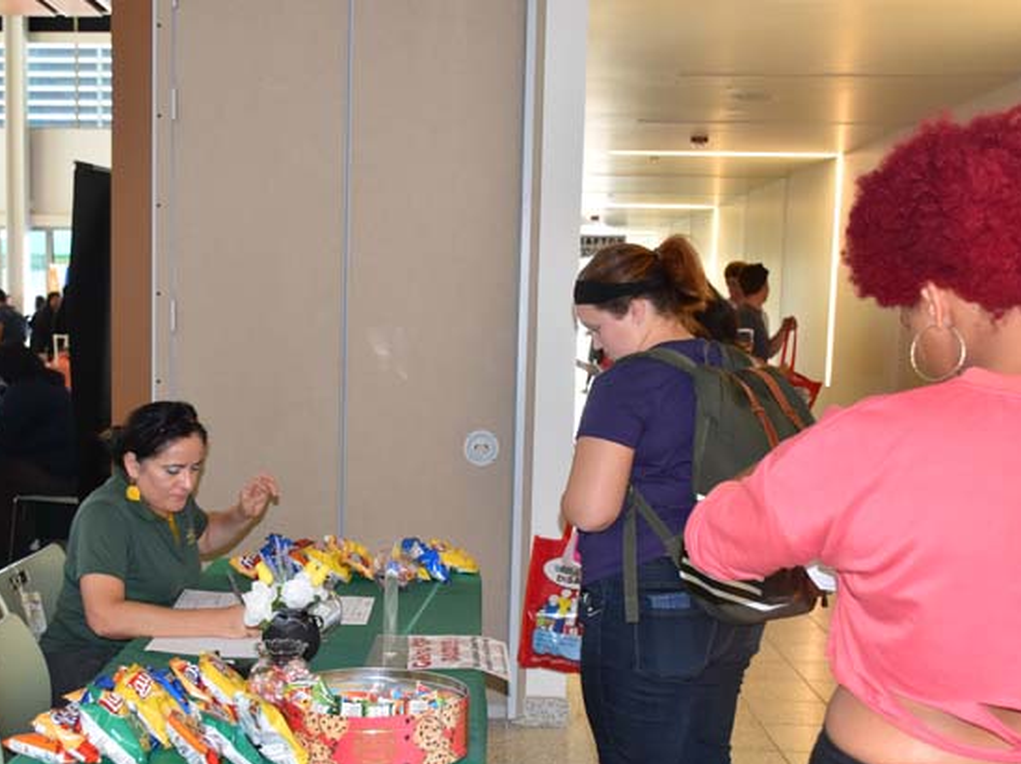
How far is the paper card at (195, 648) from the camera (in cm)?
268.4
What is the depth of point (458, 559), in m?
3.455
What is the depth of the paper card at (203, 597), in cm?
313.3
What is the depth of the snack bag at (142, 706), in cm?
197.8
